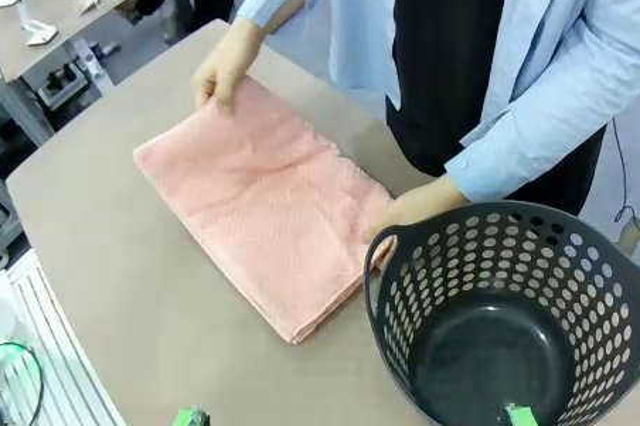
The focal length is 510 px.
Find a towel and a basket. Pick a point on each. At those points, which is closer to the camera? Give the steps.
Towel: at (264, 198), depth: about 73.9 cm
Basket: at (521, 329), depth: about 60.8 cm
Depths: 60.8 < 73.9
Answer: basket
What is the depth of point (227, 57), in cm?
63.4
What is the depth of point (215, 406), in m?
0.638
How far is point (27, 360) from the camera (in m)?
0.885
